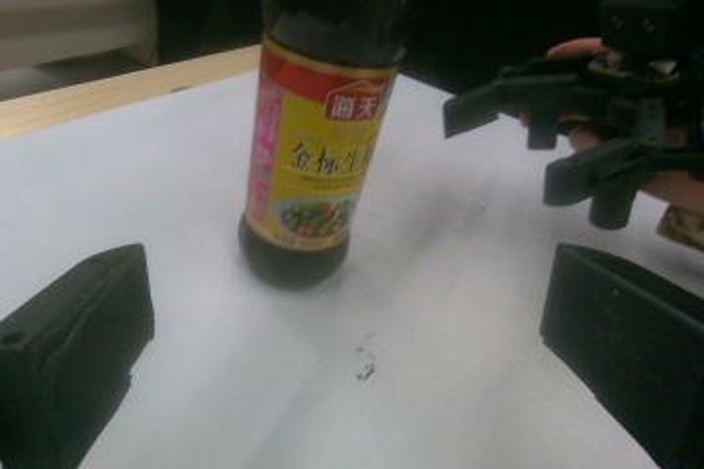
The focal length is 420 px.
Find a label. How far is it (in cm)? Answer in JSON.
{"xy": [321, 100], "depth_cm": 16.9}
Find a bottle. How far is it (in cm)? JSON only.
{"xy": [331, 40], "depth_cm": 15.5}
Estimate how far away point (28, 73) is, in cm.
174.5
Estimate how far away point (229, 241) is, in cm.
26.9
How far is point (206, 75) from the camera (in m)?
0.51
